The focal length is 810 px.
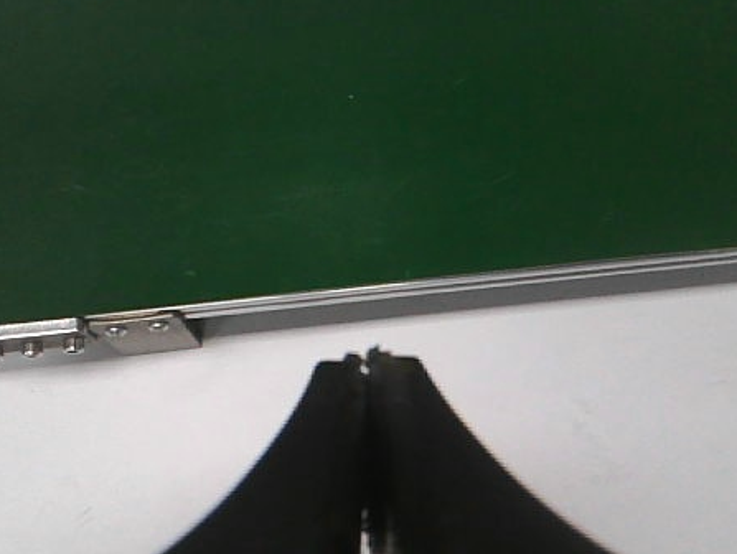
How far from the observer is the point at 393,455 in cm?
9.0

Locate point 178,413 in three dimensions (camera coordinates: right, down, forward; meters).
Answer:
(-0.083, 0.059, 0.360)

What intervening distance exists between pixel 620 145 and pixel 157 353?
21.9 centimetres

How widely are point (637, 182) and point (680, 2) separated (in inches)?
3.43

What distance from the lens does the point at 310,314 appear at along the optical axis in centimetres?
37.5

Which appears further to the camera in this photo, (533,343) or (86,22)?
(533,343)

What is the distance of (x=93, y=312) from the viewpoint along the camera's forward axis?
0.978 feet

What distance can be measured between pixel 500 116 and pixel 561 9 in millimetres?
58

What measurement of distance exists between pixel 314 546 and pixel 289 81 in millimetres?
278

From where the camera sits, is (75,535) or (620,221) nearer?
(620,221)

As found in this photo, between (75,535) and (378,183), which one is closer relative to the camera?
(378,183)

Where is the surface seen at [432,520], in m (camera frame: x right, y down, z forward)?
(0.006, 0.021, 0.074)

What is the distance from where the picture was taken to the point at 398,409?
3.95 inches

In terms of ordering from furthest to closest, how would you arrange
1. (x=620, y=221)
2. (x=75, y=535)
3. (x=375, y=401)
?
(x=75, y=535) → (x=620, y=221) → (x=375, y=401)

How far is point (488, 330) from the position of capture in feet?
1.239

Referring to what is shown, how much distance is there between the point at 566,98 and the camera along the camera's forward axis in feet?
1.086

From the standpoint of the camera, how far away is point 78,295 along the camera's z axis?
29.9cm

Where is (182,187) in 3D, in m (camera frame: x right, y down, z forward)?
(-0.073, -0.035, 0.313)

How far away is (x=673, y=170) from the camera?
0.326 metres

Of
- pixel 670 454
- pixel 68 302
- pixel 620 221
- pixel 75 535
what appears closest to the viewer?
pixel 68 302

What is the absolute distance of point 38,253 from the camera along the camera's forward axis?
30.3 centimetres

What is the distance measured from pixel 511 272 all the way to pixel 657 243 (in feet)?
0.193

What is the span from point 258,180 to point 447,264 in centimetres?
8.1
